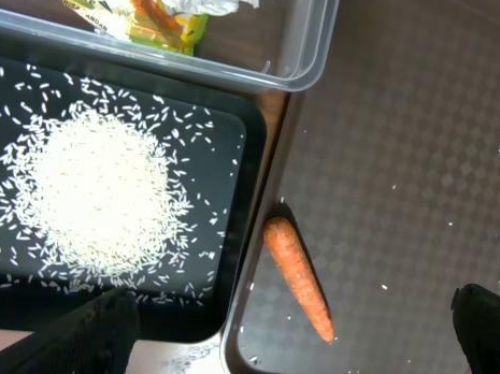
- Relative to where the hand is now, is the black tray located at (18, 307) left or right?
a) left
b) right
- a
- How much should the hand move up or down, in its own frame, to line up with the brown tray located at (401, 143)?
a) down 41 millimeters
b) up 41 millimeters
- a
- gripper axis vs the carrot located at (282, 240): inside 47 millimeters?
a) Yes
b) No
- b
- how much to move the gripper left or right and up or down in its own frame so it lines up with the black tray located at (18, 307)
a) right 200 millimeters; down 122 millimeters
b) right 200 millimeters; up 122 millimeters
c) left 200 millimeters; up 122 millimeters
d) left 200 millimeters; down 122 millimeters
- d
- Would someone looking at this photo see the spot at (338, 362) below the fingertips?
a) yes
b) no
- a
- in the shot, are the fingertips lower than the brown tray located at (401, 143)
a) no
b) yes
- b
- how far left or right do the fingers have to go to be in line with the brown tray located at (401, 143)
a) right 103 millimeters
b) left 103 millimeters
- a
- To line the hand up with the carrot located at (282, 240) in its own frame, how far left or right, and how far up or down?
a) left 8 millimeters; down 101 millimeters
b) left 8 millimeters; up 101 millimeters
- a
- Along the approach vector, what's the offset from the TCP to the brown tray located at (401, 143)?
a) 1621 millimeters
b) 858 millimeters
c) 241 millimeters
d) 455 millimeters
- c
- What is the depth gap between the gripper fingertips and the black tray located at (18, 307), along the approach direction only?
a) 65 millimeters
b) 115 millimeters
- b
